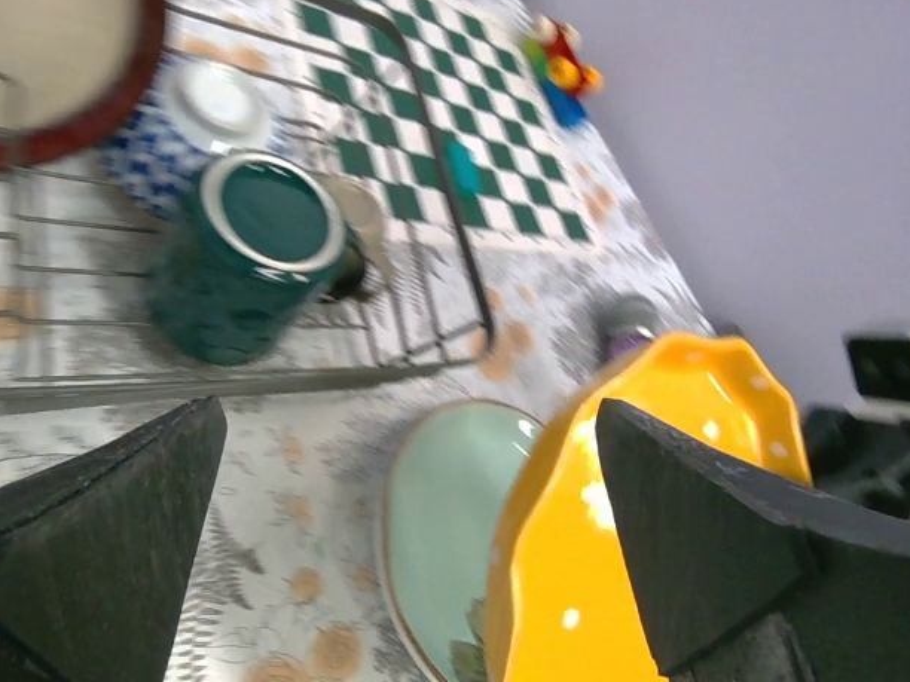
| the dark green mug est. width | 0.075 metres |
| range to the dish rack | 0.477 metres |
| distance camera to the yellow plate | 0.237 metres |
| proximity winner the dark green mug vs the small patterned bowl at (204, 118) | The dark green mug |
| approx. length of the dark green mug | 0.117 metres |
